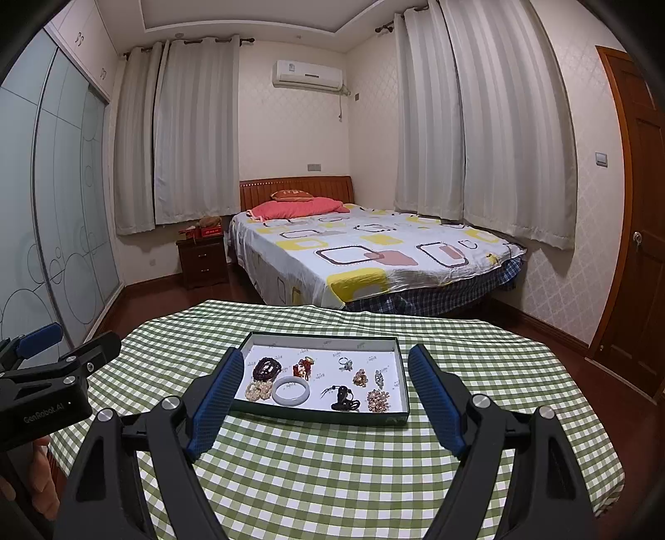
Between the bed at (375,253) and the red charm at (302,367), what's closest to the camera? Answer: The red charm is in front.
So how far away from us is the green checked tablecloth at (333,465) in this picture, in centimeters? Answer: Looks like 29.2 cm.
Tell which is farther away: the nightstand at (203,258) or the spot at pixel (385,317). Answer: Probably the nightstand at (203,258).
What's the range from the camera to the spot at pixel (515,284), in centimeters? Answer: It's 140.8 cm away.
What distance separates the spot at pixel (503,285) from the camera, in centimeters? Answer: Roughly 143.3 cm.
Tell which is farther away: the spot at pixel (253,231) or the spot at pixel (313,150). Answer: Looks like the spot at pixel (313,150).
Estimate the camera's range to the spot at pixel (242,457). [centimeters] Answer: Its depth is about 29.9 cm.
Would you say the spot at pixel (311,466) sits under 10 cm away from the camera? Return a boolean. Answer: false
